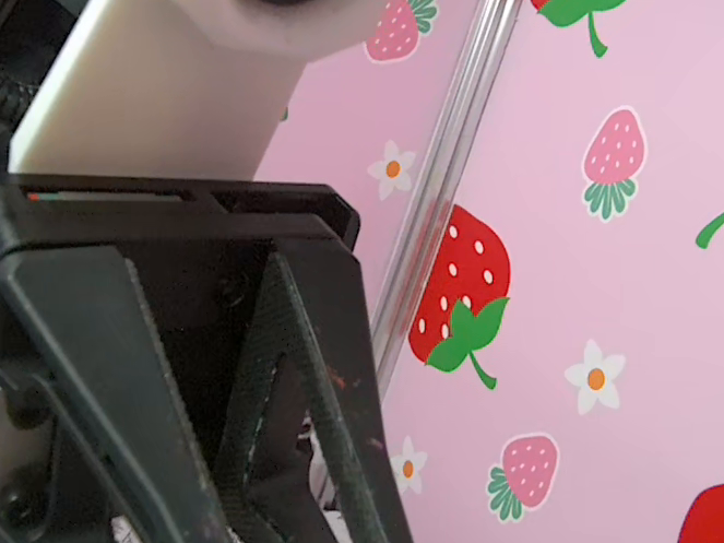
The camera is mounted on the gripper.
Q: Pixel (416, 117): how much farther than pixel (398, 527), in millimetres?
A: about 720 mm
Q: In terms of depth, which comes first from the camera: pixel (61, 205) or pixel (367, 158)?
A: pixel (61, 205)
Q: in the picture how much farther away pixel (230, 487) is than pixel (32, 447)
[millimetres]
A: about 28 mm
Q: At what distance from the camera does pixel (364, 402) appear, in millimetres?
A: about 135 mm
